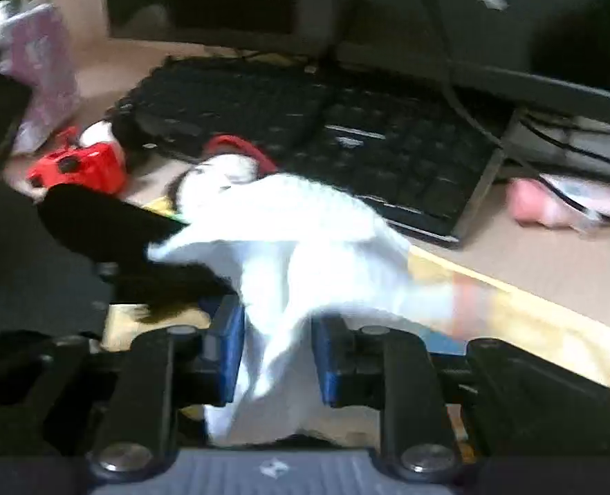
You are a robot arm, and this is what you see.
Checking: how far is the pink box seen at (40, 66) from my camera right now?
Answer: It's about 54.4 centimeters away.
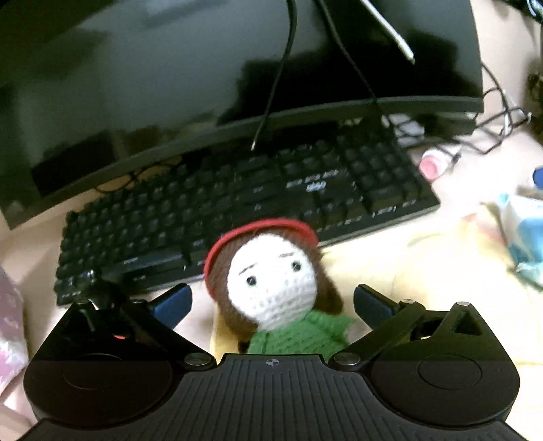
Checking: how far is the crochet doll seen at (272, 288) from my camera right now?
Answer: It's about 13.0 centimeters away.
